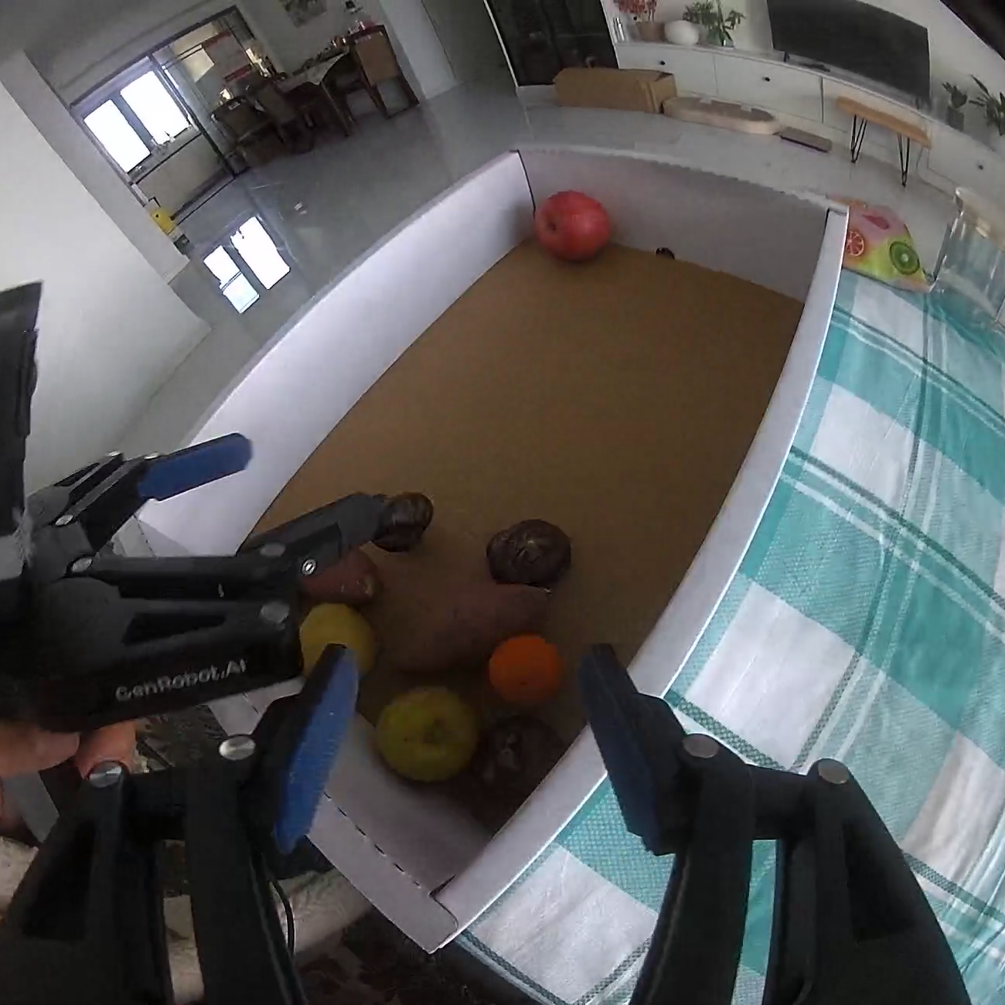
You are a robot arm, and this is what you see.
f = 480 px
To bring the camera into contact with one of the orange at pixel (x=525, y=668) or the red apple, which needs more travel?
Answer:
the red apple
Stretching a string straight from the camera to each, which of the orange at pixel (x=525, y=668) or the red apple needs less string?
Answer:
the orange
